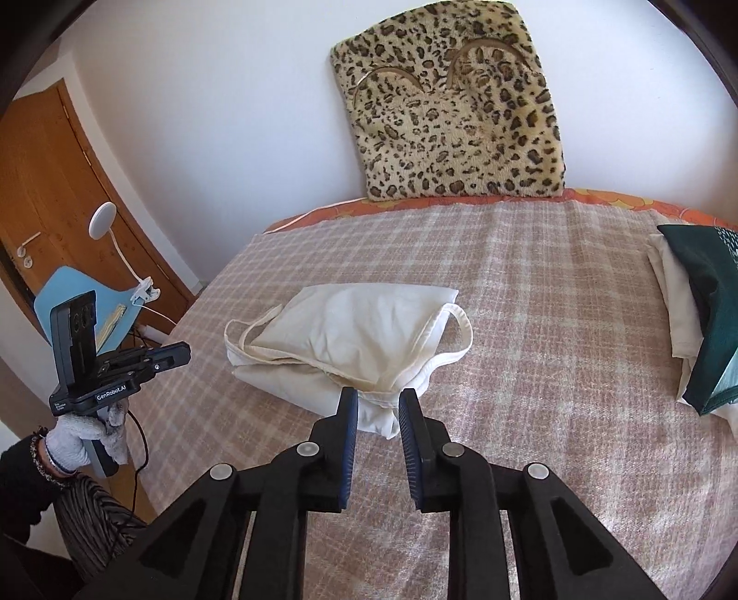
### The spot at pixel (532, 200) or the spot at pixel (532, 428), which one's closer?
spot at pixel (532, 428)

### Estimate the depth separation of the spot at pixel (423, 228) relative to the spot at pixel (340, 315). (Unit: cm) Leave out the unit.
11.9

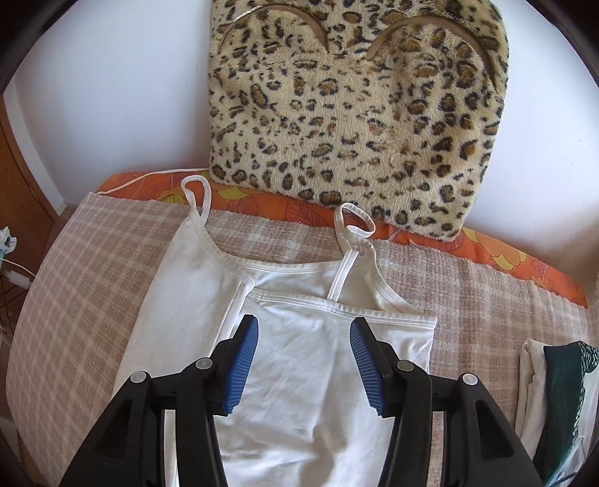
### The spot at pixel (396, 212) or the spot at pixel (189, 266), which one's closer?
spot at pixel (189, 266)

